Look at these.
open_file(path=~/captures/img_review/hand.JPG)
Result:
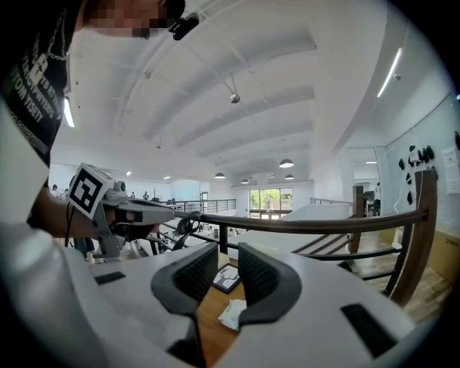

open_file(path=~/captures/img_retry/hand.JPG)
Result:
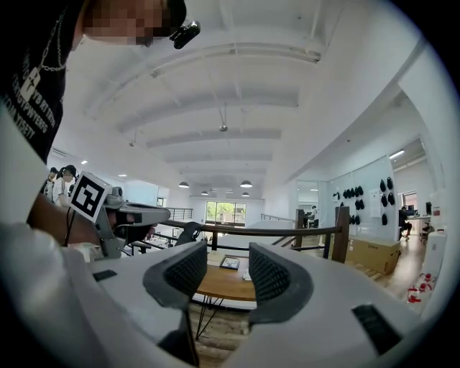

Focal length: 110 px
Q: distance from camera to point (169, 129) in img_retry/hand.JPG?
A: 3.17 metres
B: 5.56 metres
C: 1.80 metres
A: A
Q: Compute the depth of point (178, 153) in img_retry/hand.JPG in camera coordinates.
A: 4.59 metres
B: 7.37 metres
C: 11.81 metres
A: A
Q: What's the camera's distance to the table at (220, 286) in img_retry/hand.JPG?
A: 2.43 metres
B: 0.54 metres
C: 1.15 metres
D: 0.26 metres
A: B
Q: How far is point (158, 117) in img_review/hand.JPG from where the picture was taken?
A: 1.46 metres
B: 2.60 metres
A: B
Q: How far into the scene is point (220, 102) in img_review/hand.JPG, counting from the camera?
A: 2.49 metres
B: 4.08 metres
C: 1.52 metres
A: A
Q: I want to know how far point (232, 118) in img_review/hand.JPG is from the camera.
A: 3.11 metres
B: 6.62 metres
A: A
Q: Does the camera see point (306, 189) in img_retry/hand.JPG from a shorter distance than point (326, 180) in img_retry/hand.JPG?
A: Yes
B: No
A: B
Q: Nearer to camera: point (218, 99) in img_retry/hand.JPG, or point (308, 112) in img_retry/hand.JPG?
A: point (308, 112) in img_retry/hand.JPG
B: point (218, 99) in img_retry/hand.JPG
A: A
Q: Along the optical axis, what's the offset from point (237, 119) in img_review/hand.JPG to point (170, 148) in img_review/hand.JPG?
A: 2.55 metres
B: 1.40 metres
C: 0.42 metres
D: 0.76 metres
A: B
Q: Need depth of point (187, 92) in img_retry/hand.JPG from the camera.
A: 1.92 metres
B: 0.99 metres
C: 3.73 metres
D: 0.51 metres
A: A
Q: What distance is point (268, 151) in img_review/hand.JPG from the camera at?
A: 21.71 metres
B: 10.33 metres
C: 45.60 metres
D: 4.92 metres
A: D
